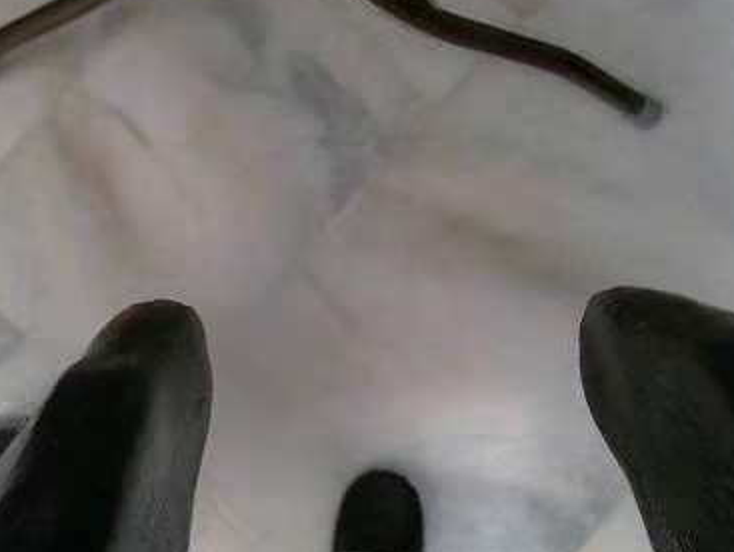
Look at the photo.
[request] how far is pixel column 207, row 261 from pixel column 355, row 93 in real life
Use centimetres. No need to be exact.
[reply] Roughly 20 cm in a straight line.
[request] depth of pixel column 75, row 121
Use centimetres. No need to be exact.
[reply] The depth is 72 cm.
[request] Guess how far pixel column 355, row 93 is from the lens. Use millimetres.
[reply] It's about 714 mm away.
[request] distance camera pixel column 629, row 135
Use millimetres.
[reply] Estimated at 698 mm.
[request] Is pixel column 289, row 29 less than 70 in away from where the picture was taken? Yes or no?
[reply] Yes
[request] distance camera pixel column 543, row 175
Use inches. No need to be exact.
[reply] It's roughly 27 in from the lens.
